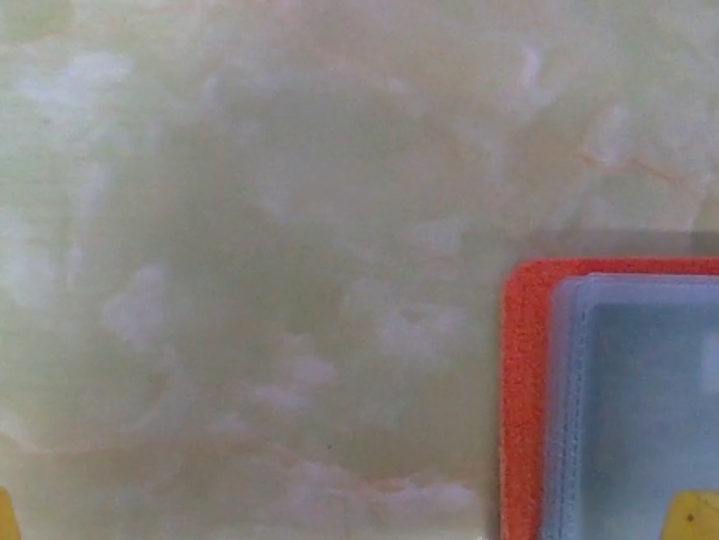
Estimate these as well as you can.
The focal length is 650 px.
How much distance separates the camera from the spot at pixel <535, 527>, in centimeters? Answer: 12.3 cm.
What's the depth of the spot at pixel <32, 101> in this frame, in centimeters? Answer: 11.1 cm.
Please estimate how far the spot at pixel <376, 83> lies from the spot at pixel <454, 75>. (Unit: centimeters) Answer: 1.5 cm.
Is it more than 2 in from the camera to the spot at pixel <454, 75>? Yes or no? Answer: Yes.
